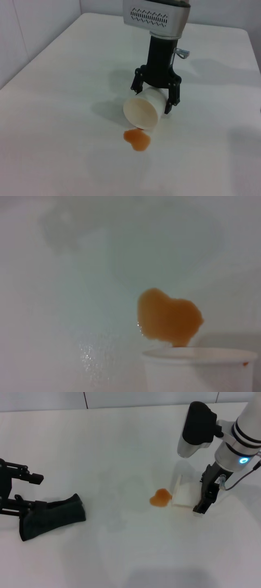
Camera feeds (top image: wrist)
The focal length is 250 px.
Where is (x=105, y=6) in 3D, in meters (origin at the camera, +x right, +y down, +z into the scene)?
(-0.082, -0.345, 0.938)

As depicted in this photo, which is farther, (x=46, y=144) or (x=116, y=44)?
(x=116, y=44)

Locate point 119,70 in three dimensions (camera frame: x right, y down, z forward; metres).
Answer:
(-0.020, -0.076, 0.651)

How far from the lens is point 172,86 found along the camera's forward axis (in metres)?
0.449

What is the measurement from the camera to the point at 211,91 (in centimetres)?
59.1

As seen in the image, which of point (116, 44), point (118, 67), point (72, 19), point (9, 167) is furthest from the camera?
point (72, 19)

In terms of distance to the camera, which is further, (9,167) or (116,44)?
(116,44)

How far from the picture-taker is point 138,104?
0.459 m

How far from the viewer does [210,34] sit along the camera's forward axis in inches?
33.02

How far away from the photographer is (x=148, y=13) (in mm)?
383

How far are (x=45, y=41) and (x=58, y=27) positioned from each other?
9.0 cm

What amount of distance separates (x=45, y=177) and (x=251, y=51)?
2.222 ft

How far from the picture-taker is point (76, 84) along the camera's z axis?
1.948ft

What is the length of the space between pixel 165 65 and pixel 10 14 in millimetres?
382

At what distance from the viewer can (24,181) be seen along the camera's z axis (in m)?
0.389

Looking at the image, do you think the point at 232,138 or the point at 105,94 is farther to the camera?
the point at 105,94

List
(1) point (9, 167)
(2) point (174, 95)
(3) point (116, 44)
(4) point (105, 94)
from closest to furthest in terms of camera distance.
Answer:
(1) point (9, 167)
(2) point (174, 95)
(4) point (105, 94)
(3) point (116, 44)

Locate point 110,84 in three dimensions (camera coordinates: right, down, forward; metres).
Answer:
(-0.042, -0.035, 0.598)

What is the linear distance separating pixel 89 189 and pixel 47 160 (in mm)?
92

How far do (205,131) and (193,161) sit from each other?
0.083m

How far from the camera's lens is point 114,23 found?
0.890m

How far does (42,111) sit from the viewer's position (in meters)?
0.514
